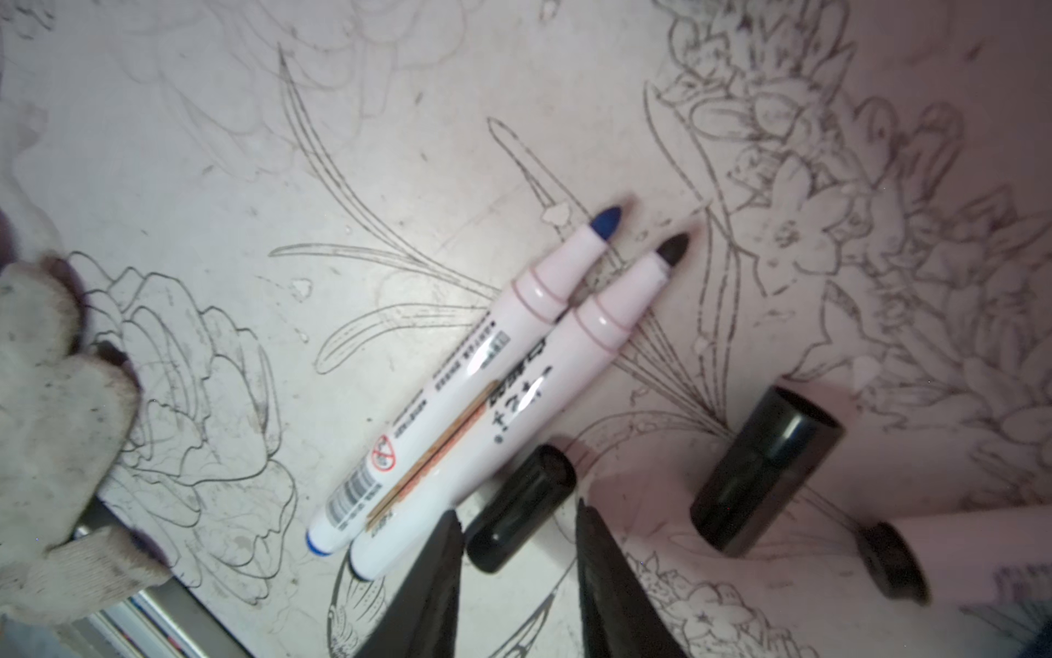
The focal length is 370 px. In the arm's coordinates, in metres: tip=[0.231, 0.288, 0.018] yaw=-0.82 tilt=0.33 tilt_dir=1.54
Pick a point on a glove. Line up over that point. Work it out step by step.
Glove: pixel (96, 579)
Spot straight below the gripper: (519, 533)
Offset right in the image ≈ -0.194 m
Offset up in the image ≈ -0.072 m
Image right, in the arm's axes = (cos(yaw), sin(yaw)) = (cos(-0.82), sin(-0.82)) = (0.682, -0.731)
Image up, in the arm's axes = (-sin(yaw), cos(yaw)) = (0.731, 0.682)
Move = offset right × image right + offset up × image up = -0.194 × (0.682, -0.731) + (-0.072) × (0.731, 0.682) = (-0.185, 0.093) m
Goal = tip + move = (0.231, 0.288) + (-0.185, 0.093) = (0.046, 0.381) m
Distance to move = √((-0.185)² + 0.093²) = 0.207 m
Lined up before moving (within 0.02 m)? 0.207 ≥ 0.02, so no
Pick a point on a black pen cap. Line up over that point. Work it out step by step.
Black pen cap: pixel (542, 481)
Spot straight below the gripper: (519, 533)
Offset right in the image ≈ 0.006 m
Offset up in the image ≈ 0.016 m
Image right, in the arm's axes = (cos(yaw), sin(yaw)) = (cos(-0.82), sin(-0.82)) = (0.682, -0.731)
Image up, in the arm's axes = (-sin(yaw), cos(yaw)) = (0.731, 0.682)
Move = offset right × image right + offset up × image up = 0.006 × (0.682, -0.731) + 0.016 × (0.731, 0.682) = (0.016, 0.007) m
Goal = tip + move = (0.231, 0.288) + (0.016, 0.007) = (0.247, 0.295) m
Distance to move = √(0.016² + 0.007²) = 0.017 m
Lined up before moving (within 0.02 m)? 0.017 < 0.02, so yes
